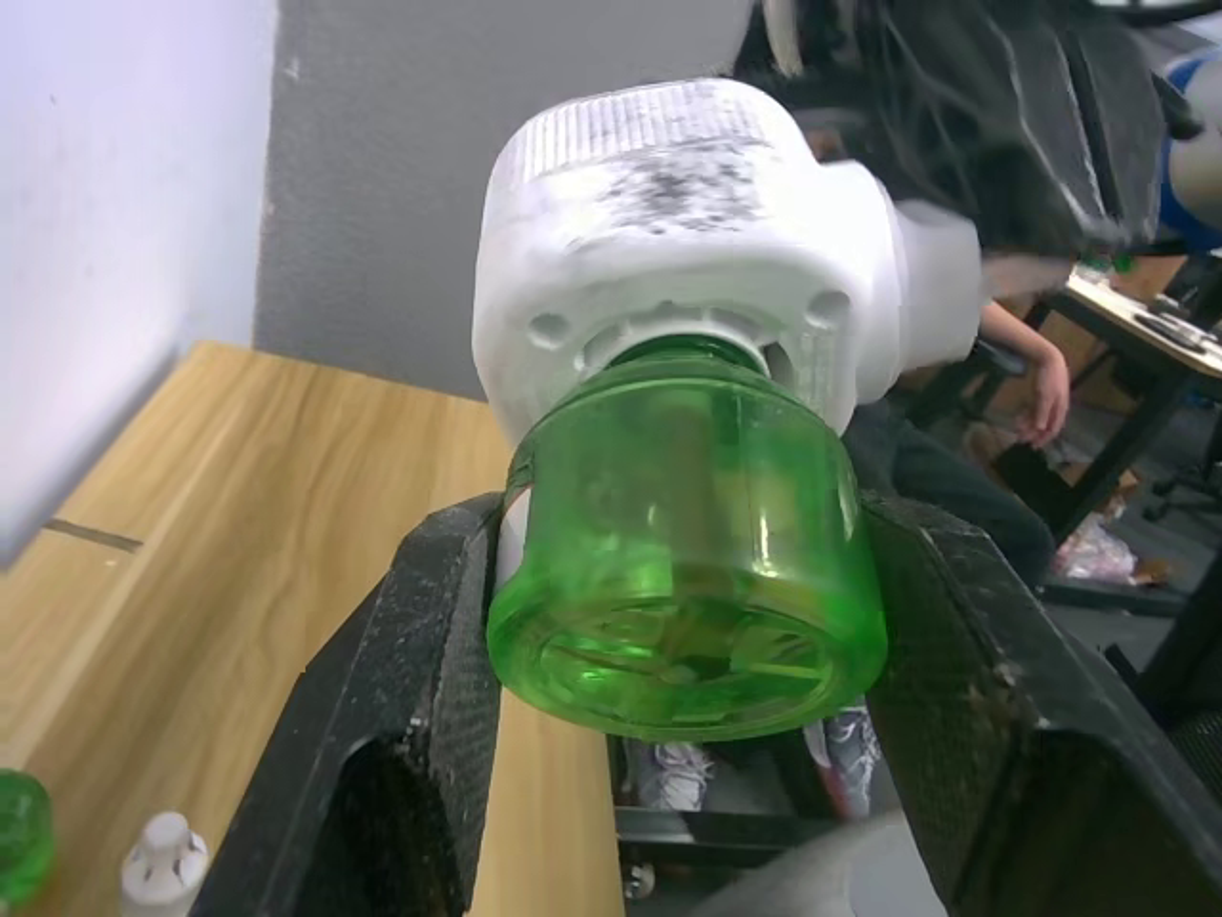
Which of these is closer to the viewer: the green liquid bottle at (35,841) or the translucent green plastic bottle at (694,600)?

The translucent green plastic bottle.

